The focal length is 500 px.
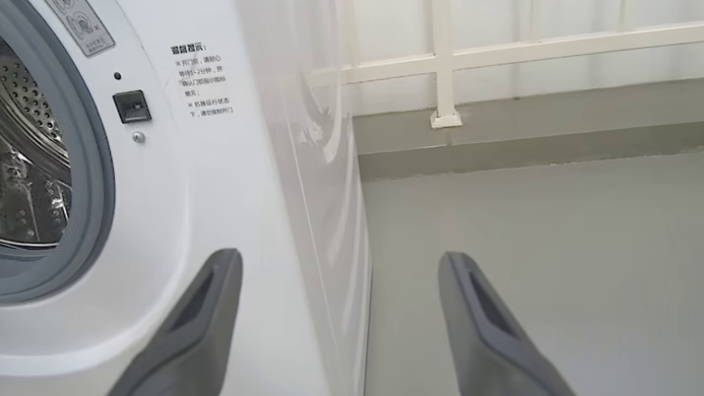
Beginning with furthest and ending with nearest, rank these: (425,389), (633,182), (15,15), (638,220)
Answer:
(633,182) → (638,220) → (425,389) → (15,15)

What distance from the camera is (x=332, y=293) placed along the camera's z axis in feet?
1.608

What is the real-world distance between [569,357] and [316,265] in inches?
16.34

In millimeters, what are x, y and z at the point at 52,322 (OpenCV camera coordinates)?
(-286, 119, 457)

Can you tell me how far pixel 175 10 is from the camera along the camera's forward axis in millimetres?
285

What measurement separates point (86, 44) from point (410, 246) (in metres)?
0.695

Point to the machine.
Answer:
[338, 260]

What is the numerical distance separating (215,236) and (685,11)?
3.634 feet

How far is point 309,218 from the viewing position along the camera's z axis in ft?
1.355

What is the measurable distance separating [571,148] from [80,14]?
38.99 inches

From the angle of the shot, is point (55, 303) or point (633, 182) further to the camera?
point (633, 182)

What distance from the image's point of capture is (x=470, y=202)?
1007 mm

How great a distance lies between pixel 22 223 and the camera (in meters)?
0.556

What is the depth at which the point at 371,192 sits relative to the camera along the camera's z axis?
3.630 feet

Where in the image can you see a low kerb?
(640,114)

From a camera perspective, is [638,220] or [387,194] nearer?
[638,220]

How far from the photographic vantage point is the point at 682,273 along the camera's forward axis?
0.751 m

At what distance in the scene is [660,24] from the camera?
104.2cm

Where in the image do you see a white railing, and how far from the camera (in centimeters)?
[640, 33], 103.4 centimeters

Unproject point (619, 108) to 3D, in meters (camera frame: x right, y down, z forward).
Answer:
(0.595, -0.201, 1.119)
